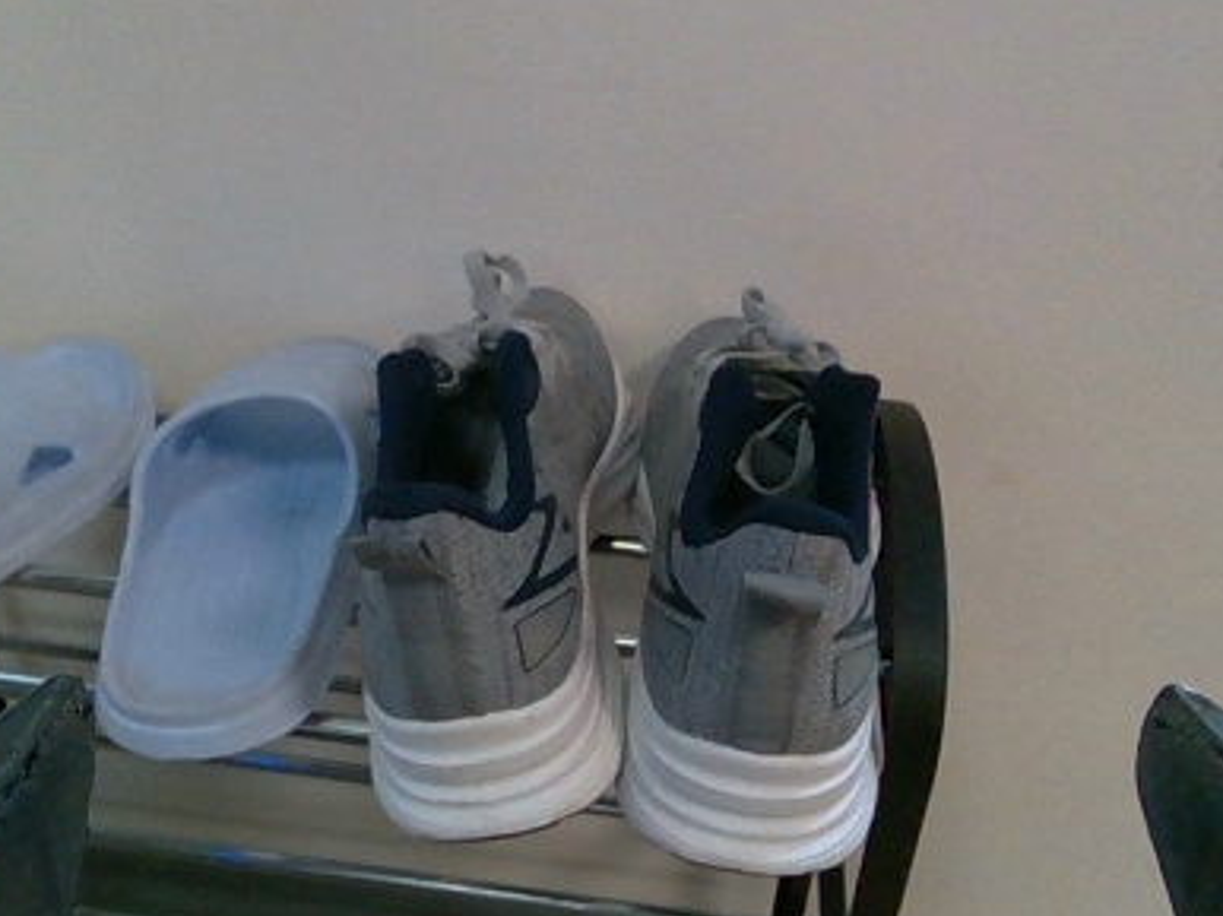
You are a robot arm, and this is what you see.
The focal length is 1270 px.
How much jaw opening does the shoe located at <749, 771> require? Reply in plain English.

Approximately 2.7 inches.

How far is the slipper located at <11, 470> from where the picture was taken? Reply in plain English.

Its depth is about 20.1 inches.

